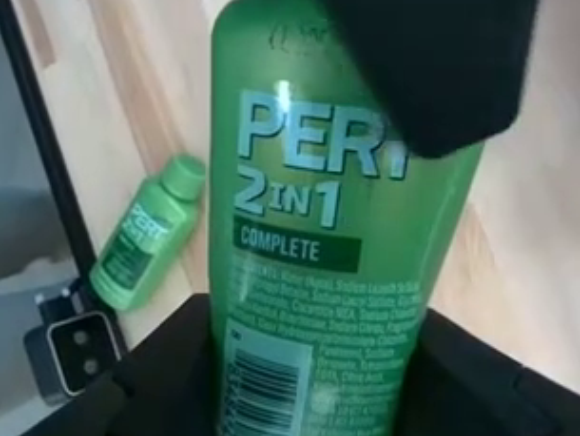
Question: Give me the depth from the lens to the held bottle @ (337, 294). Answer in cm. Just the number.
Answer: 7.7

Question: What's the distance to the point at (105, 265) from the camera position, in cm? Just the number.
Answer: 34.9

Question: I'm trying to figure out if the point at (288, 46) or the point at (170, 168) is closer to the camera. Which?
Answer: point at (288, 46)

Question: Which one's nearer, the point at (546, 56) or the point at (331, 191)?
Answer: point at (331, 191)

